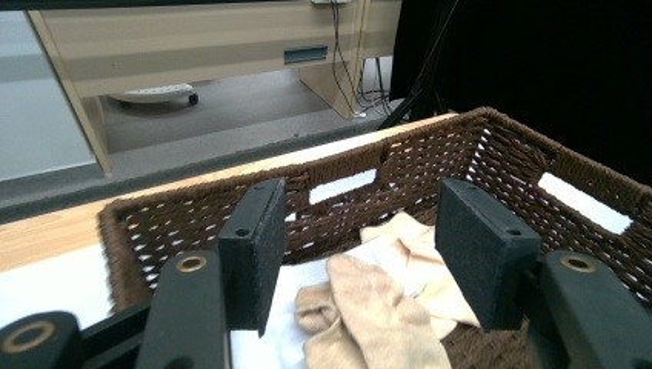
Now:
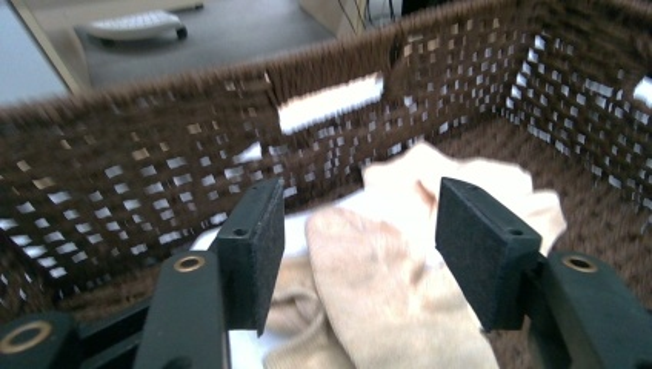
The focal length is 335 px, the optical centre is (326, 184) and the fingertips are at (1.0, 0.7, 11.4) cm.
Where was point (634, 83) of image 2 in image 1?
[538, 178]
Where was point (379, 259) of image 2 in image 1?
[372, 288]
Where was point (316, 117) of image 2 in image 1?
[332, 195]
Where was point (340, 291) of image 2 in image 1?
[349, 305]
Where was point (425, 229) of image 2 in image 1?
[403, 272]
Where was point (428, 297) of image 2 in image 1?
[404, 314]
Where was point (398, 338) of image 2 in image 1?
[384, 333]
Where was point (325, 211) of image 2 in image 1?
[337, 257]
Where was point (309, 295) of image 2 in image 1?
[331, 307]
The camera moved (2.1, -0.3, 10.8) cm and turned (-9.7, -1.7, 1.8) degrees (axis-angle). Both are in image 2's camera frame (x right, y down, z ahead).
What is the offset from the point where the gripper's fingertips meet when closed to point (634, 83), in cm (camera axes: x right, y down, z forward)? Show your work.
In image 1: (538, 178)
Lens distortion: small
Corrected for the turn = (538, 178) rotated by (9.7, 1.7, -1.8) degrees = (555, 113)
Shift in x = 555 − 634 = -79 px
Pixels from centre = 555 − 326 = 229 px
Depth = (focal length × move right − pixels from centre × move ahead) / shift = (335 × 2.1 − 229 × 10.8) / (-79) = (703.5 − 2473.2) / (-79) = -1769.7 / (-79) = 22.4 cm
Right of the camera ≈ 20.8 cm
Down from the camera ≈ -6.8 cm
From the fingertips = (right, down, depth) − fingertips = (20.8, -6.8, 22.4) − (1.0, 0.7, 11.4) = (19.8, -7.5, 11.0) cm
If I closed now, would that point be between the fingertips? no
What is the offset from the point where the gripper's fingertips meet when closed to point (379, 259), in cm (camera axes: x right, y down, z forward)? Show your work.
In image 1: (372, 288)
Lens distortion: small
Corrected for the turn = (372, 288) rotated by (9.7, 1.7, -1.8) degrees = (383, 227)
Shift in y = 227 − 259 = -32 px
Pixels from centre = 227 − 184 = 43 px
Depth = (focal length × move down − pixels from centre × move ahead) / shift = (335 × (-0.3) − 43 × 10.8) / (-32) = (-100.5 − 464.4) / (-32) = -564.9 / (-32) = 17.7 cm
Right of the camera = (x − centre x) × depth / focal length = (379 − 326) × 17.7 / 335 = 2.8 cm
Down from the camera = (y − centre y) × depth / focal length = (259 − 184) × 17.7 / 335 = 4.0 cm
From the fingertips = (right, down, depth) − fingertips = (2.8, 4.0, 17.7) − (1.0, 0.7, 11.4) = (1.8, 3.3, 6.3) cm
If I closed now, would that point be between the fingertips? no
